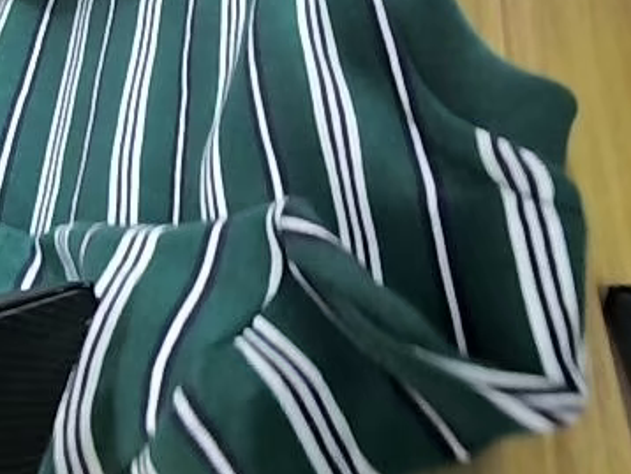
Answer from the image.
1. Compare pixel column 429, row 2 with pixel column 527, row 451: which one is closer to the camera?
pixel column 527, row 451
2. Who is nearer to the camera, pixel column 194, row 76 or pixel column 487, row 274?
pixel column 487, row 274
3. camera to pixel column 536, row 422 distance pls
roughly 7.8 centimetres
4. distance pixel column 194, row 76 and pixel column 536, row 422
roughly 13.7 centimetres
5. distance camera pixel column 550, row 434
roughly 8.0 centimetres
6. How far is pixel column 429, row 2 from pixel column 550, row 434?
roughly 8.6 centimetres
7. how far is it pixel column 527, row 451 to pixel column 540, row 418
roughly 0.8 centimetres
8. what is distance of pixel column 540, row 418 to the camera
roughly 7.8 centimetres
